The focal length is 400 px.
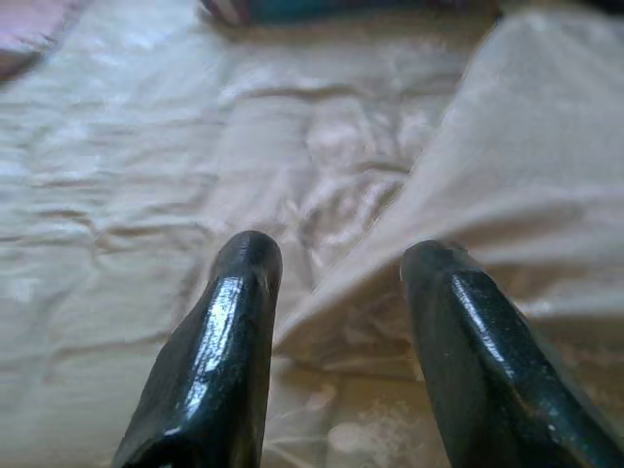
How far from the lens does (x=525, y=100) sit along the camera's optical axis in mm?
449

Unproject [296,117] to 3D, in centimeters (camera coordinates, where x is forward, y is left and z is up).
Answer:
(62.3, 3.2, 19.0)

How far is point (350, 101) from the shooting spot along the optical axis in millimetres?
644

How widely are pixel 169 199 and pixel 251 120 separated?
0.20 meters

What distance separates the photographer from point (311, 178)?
1.713 ft

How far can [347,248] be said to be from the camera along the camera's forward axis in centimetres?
43.9

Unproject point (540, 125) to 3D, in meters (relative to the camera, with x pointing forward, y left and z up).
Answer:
(0.413, -0.238, 0.119)

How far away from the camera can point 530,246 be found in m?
0.30

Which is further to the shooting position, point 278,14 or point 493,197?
point 278,14

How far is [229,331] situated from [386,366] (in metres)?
0.31

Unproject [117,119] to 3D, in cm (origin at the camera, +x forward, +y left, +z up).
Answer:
(62.8, 32.3, 19.0)

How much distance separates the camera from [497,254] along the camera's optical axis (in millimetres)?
298

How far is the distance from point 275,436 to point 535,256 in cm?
24.7

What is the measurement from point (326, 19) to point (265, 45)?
16.3cm

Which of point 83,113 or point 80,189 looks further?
point 83,113

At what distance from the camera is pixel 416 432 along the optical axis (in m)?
0.32

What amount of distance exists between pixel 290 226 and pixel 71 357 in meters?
0.25

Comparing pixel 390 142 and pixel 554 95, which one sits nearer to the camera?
pixel 554 95

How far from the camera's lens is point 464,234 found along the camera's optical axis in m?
0.31

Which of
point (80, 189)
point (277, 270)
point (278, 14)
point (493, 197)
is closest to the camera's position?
point (277, 270)

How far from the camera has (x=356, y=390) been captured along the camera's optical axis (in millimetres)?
338

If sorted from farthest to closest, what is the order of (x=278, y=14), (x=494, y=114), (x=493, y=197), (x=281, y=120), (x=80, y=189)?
(x=278, y=14) > (x=281, y=120) > (x=80, y=189) > (x=494, y=114) > (x=493, y=197)

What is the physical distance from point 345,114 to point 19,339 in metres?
0.51
